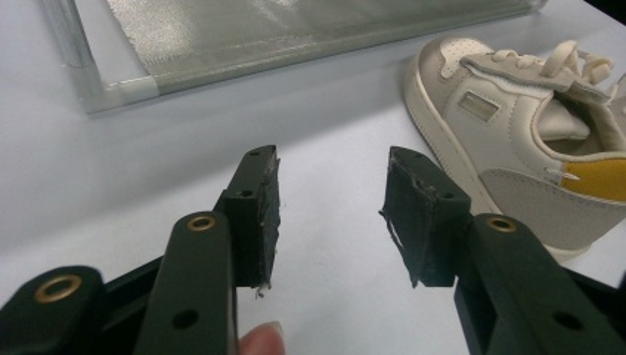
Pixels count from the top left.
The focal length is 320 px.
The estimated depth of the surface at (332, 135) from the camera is 7.6 inches.
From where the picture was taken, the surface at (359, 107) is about 8.3 inches away.
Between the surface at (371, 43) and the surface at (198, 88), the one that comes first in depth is the surface at (198, 88).
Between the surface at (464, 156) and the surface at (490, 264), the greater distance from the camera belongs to the surface at (464, 156).
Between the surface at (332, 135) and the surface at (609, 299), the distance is 5.7 inches.
